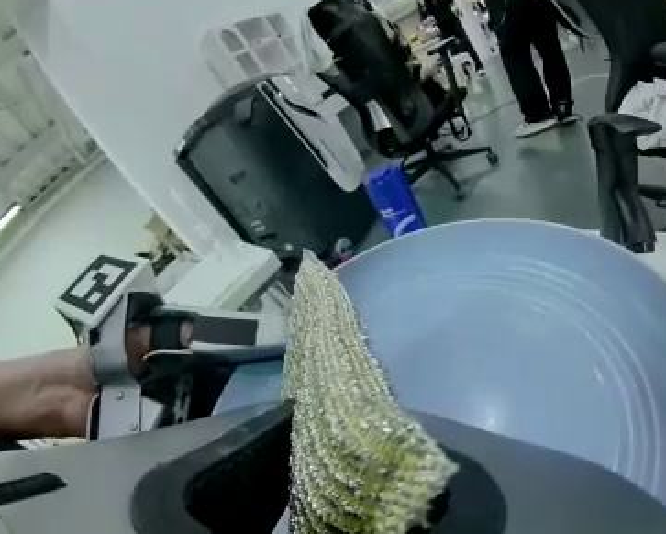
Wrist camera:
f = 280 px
Which object lies further away from the lens, the point at (160, 233) or the point at (347, 184)? -> the point at (160, 233)
For my depth test, please say which of the point at (347, 213) and the point at (266, 333) is the farther object. -> the point at (347, 213)
What's the depth to the point at (285, 55) (feet)? -> 7.8 ft
Which is further into the scene, the point at (103, 232) or the point at (549, 197)? -> the point at (103, 232)
need distance the point at (266, 333) to the point at (103, 232)
(Unit: feet) -> 14.2 ft
Give the 3D distance separating the point at (160, 233) and the point at (347, 213). (Unit: feet) -> 6.0 ft
